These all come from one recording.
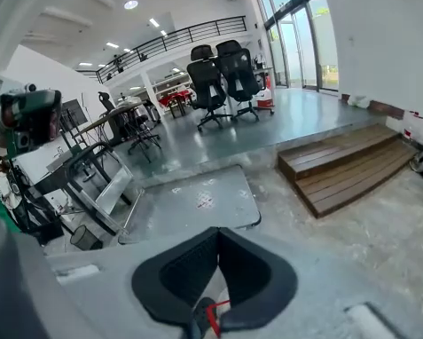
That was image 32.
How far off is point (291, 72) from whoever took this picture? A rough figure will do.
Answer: 3.5 meters
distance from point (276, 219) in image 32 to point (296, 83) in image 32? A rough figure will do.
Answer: 4.8 meters
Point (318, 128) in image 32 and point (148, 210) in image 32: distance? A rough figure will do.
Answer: 1.9 meters
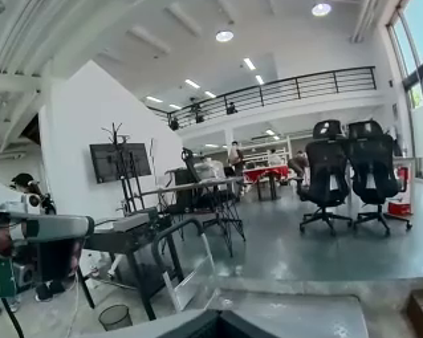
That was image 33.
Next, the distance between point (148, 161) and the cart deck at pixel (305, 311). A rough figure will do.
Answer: 3.9 meters
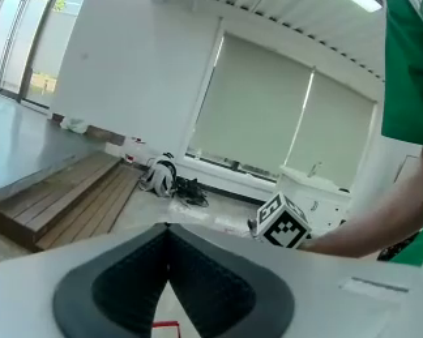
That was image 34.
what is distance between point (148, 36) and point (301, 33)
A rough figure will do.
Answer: 2.5 meters
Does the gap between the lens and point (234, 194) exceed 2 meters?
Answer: yes
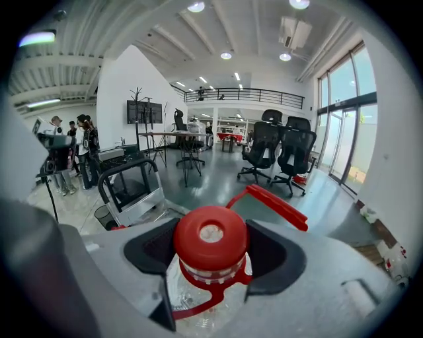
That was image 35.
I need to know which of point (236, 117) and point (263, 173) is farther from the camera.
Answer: point (236, 117)
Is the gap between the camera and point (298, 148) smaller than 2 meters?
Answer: yes
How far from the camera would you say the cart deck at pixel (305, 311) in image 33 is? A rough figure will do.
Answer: 1.0 meters
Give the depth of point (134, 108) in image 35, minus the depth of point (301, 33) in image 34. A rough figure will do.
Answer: -0.6 meters
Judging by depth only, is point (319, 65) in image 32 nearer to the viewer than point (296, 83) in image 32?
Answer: yes
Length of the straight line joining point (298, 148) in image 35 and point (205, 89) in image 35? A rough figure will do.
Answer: 6.9 meters
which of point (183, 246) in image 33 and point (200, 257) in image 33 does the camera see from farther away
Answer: point (183, 246) in image 33
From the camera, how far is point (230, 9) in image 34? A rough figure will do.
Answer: 2.5 meters
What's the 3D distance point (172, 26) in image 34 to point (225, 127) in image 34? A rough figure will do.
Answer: 1.8 meters
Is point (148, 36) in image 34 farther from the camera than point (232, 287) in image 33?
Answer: yes
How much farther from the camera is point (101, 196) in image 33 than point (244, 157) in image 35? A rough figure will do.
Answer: 1.5 meters
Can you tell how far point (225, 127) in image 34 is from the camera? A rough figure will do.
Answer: 3.2 meters
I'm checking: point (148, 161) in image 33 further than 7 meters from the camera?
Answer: no
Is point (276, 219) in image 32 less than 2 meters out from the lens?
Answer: yes
